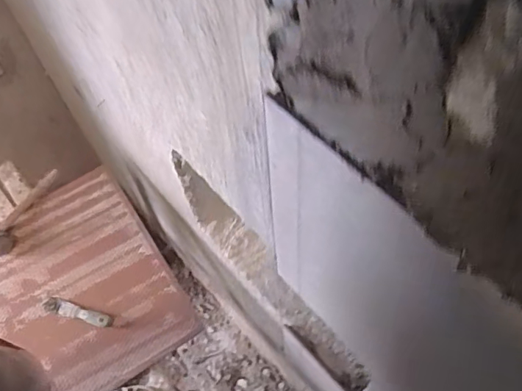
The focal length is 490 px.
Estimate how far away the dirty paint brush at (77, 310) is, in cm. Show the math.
Opposite edges: (44, 301), (112, 324)
Actual size across the view ≈ 18.4 cm
Apparent size = √((112 - 44)² + (324 - 301)²) = 72 px
Depth = focal length · actual size / apparent size = 490 · 18.4 / 72 = 125.2 cm
